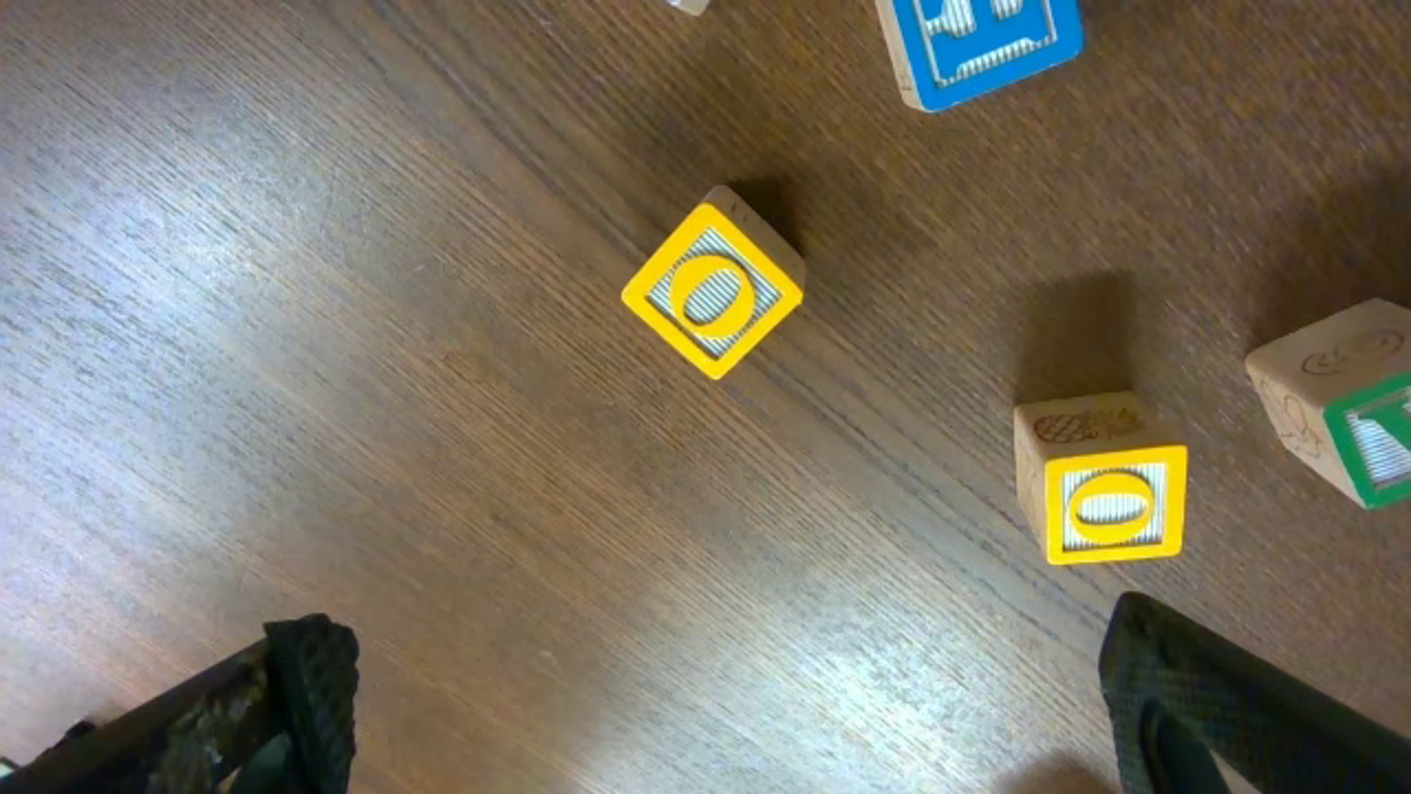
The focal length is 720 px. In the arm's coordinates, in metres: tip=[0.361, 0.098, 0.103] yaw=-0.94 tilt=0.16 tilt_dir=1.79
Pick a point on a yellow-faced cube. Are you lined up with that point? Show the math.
Yellow-faced cube: at (713, 290)
Going straight down, the gripper lands at: (761, 366)
Offset right in the picture ≈ -0.010 m
Offset up in the picture ≈ 0.029 m
Picture right, in the arm's axes = (cos(yaw), sin(yaw)) = (cos(-0.94), sin(-0.94)) = (0.590, -0.808)
Picture up, in the arm's axes = (-sin(yaw), cos(yaw)) = (0.808, 0.590)
Move = offset right × picture right + offset up × picture up = -0.010 × (0.590, -0.808) + 0.029 × (0.808, 0.590) = (0.018, 0.025) m
Goal = tip + move = (0.361, 0.098) + (0.018, 0.025) = (0.379, 0.123) m
Distance to move = √(0.018² + 0.025²) = 0.031 m
Lined up (within 0.02 m)? 0.031 ≥ 0.02, so no
